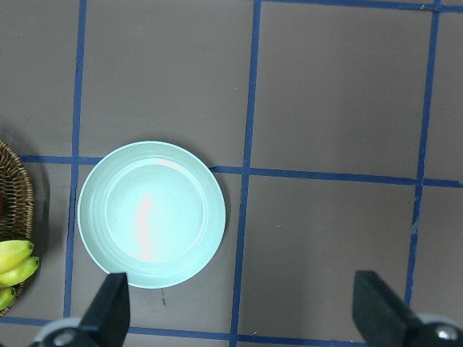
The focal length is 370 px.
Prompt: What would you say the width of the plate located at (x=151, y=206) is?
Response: 19.9 centimeters

